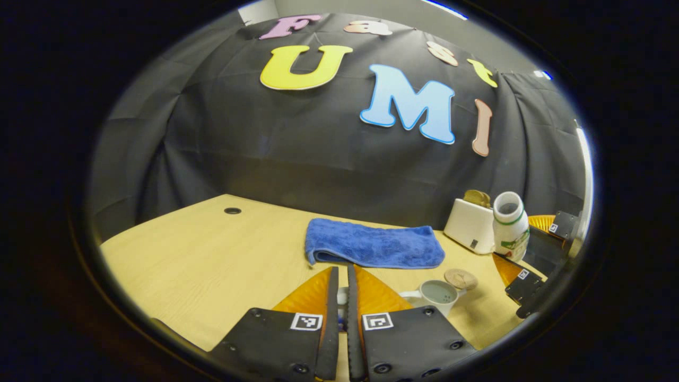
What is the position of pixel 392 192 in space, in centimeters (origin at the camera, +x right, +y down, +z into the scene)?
(19.9, -1.0, 68.3)

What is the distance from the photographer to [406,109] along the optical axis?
592mm

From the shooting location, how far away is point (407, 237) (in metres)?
0.46

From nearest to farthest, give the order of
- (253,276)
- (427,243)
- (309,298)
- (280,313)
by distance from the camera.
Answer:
(280,313) < (309,298) < (253,276) < (427,243)

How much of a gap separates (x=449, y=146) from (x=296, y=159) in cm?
65.5

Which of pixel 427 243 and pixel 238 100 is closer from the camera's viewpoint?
pixel 427 243

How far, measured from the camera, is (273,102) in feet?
1.83

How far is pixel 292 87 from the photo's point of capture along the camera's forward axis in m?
0.53

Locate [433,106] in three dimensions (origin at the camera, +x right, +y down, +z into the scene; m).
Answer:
(0.393, -0.439, 0.580)

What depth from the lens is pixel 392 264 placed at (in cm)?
36.2

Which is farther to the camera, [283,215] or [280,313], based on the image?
[283,215]

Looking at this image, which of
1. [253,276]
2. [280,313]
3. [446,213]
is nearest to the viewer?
[280,313]

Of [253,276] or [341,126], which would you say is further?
[341,126]

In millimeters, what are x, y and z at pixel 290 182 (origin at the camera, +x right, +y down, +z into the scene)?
(-212, -58, 669)

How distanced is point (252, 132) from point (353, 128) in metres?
0.41

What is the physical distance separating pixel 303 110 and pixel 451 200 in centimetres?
78.2

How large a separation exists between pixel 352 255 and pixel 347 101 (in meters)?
0.62

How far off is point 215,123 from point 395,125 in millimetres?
795

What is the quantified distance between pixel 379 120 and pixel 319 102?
24.9cm

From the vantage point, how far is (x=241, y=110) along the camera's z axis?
0.55 m

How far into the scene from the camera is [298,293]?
0.299ft

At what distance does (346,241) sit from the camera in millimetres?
400

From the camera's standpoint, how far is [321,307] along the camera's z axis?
75mm
